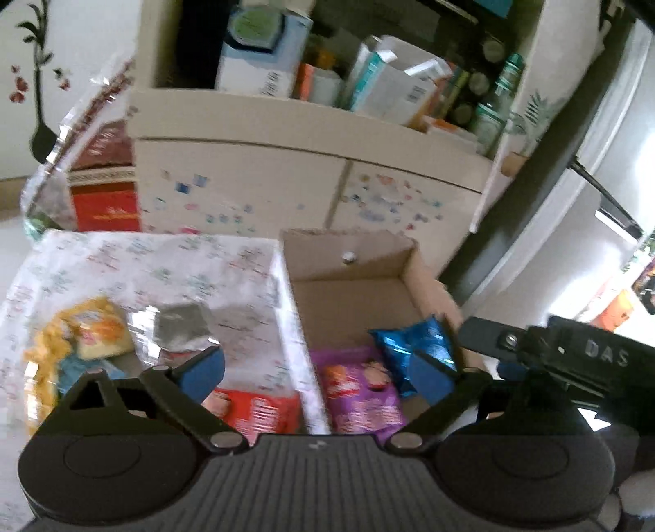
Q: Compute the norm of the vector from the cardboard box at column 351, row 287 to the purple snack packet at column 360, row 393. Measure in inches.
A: 6.3in
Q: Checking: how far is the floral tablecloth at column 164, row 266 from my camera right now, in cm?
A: 33.8cm
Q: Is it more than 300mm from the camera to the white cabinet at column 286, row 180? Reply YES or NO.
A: YES
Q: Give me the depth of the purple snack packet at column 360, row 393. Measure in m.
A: 0.255m
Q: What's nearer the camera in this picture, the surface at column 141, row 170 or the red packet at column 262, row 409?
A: the red packet at column 262, row 409
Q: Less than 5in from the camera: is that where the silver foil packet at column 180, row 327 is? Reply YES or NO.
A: NO
